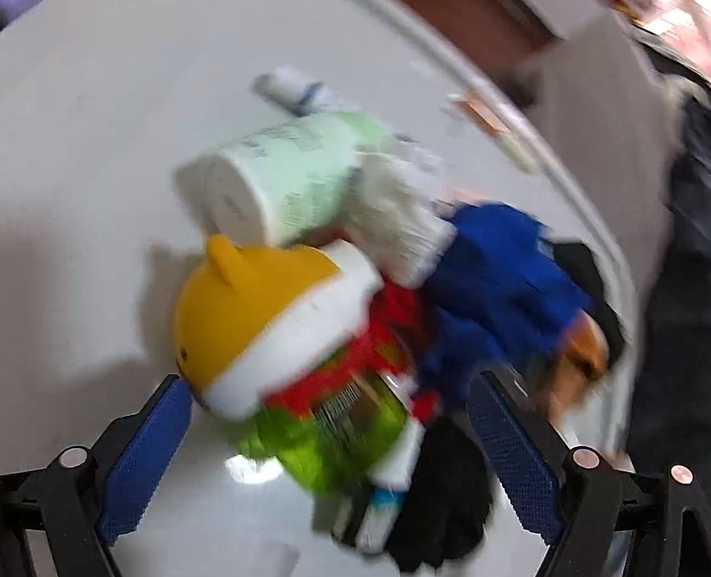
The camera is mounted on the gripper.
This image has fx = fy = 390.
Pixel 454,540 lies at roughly 160 mm from the camera.
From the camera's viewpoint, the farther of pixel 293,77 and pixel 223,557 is pixel 293,77.
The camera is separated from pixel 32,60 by 113 mm.
